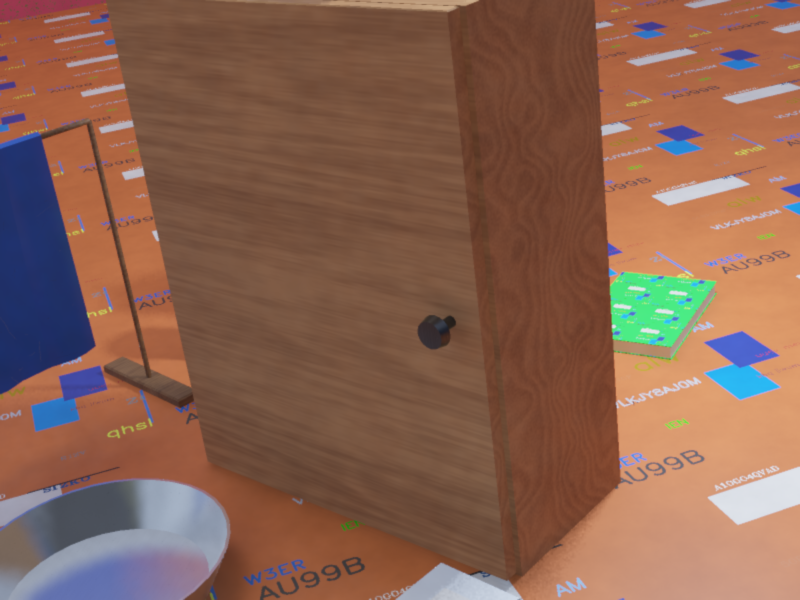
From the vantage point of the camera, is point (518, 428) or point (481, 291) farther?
point (518, 428)

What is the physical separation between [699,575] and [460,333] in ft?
0.982

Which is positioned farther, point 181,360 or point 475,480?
point 181,360

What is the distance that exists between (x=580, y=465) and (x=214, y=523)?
0.343 m

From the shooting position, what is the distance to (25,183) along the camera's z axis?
50.91 inches

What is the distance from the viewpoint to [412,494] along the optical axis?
43.04 inches

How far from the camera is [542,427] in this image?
3.423 ft

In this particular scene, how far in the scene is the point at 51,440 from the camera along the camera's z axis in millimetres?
1385

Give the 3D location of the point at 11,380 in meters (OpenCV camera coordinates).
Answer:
(-0.421, 0.087, 1.325)

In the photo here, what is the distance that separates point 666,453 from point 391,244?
40.5 centimetres

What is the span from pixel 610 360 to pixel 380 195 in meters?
0.289

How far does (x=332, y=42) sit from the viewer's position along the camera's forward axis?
933 mm

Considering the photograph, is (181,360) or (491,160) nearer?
(491,160)

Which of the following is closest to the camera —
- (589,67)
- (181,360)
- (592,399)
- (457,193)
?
(457,193)

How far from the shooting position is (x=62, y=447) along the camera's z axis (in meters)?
1.367

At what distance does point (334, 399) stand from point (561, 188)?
287mm

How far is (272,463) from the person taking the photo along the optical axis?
1218mm

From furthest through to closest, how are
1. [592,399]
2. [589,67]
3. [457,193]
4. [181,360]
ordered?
[181,360], [592,399], [589,67], [457,193]

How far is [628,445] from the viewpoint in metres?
1.231

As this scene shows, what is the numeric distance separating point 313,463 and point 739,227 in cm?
80.1

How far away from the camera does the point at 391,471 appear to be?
1099mm

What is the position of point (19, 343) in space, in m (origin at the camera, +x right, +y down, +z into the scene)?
(-0.413, 0.047, 1.329)

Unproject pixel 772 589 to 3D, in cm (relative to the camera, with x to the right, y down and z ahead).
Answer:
(30.7, 23.9, 101.0)
